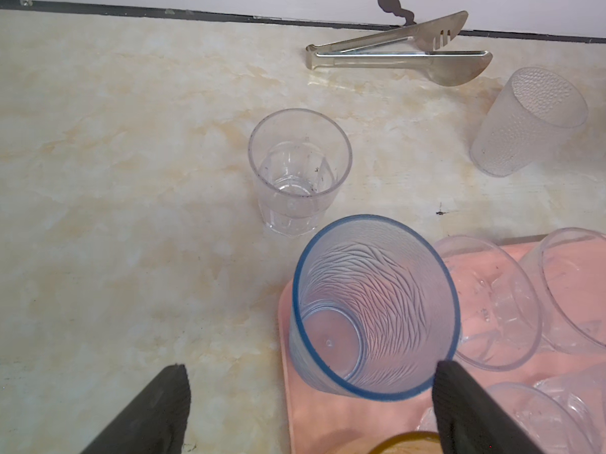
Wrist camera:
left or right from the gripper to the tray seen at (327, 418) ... right
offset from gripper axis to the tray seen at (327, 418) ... 16 mm to the right / 170 mm down
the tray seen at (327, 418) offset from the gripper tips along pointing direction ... 95 mm
